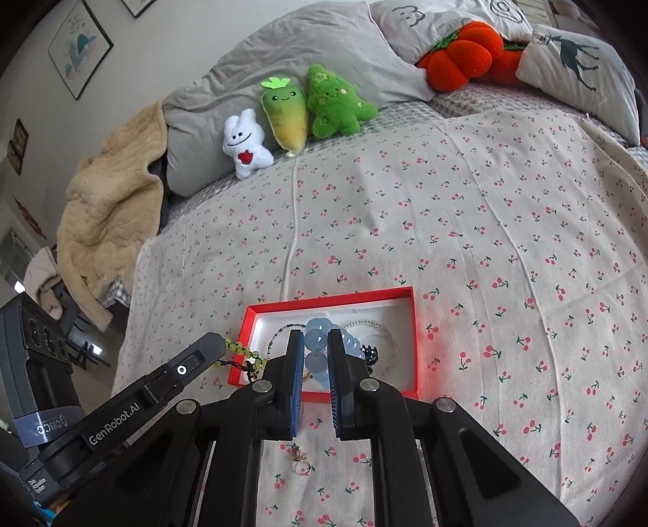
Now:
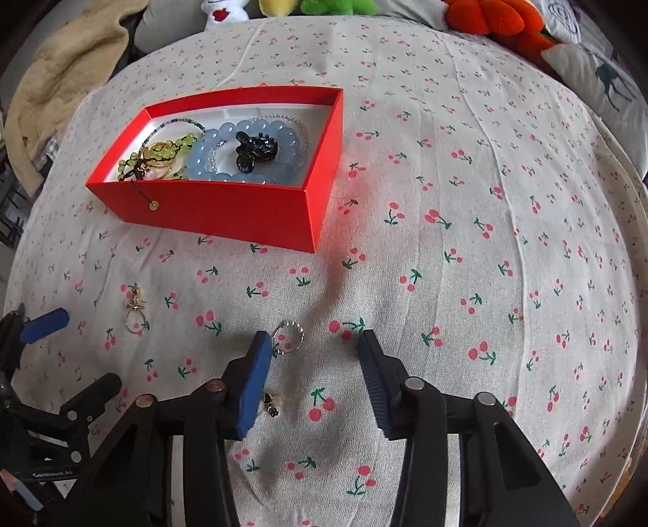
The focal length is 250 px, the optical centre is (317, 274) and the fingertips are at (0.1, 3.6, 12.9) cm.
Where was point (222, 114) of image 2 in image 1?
[324, 314]
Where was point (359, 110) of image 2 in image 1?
[418, 270]
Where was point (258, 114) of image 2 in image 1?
[355, 314]
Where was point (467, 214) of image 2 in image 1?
[511, 337]
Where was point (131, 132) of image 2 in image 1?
[247, 331]
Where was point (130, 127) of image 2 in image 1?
[244, 326]
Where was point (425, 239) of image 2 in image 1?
[486, 372]
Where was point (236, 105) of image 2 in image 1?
[334, 306]
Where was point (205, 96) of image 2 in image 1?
[304, 301]
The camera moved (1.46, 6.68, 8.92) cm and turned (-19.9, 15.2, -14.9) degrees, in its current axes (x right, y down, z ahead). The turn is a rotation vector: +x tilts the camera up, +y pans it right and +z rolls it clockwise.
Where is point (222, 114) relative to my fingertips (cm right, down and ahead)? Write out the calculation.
Same point in image 1: (324, 314)
Lens distortion: too large to triangulate
Depth ~ 14.8 cm
Right of the camera ~ -7.1 cm
Down from the camera ~ -11.8 cm
From the fingertips = (right, down, depth) - fingertips = (-7.1, -11.8, 14.8) - (0.1, 3.6, 12.9) = (-7.2, -15.4, 1.9) cm
Between the fingers? no
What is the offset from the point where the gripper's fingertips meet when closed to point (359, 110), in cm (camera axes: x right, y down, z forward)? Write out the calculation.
Same point in image 1: (418, 270)
Lens distortion: too large to triangulate
Depth ~ 18.2 cm
Right of the camera ~ 3.7 cm
Down from the camera ~ -14.4 cm
From the fingertips = (right, down, depth) - fingertips = (3.7, -14.4, 18.2) - (0.1, 3.6, 12.9) = (3.6, -18.0, 5.3) cm
Between the fingers? no
